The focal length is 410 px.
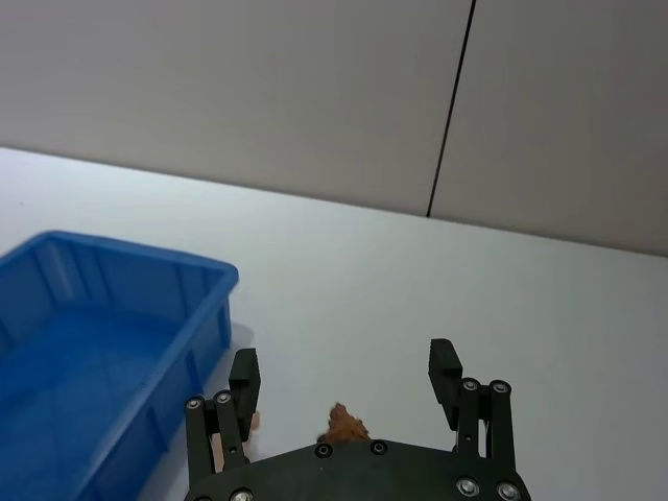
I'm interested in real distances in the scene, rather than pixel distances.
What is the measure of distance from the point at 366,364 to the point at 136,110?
0.480 m

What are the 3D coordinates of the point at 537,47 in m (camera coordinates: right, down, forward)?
(0.211, -0.210, 0.420)

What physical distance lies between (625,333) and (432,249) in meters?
0.204

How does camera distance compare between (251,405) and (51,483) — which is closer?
(251,405)

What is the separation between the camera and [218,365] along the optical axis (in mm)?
326

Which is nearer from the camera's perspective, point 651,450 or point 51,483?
point 51,483

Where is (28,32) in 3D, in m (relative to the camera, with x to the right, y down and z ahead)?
(-0.404, -0.292, 0.544)

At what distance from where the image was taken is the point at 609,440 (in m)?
0.290

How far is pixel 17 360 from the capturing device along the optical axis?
313mm

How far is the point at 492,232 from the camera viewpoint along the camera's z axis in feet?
1.730

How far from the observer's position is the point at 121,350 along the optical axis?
329mm

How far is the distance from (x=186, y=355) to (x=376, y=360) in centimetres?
15.2

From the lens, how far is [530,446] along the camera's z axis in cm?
28.4

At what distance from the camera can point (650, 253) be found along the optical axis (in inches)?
19.85

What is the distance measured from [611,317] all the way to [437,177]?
0.245 metres

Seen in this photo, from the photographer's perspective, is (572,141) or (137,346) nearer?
(137,346)

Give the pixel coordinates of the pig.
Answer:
[254, 420]

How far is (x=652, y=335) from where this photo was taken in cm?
38.2
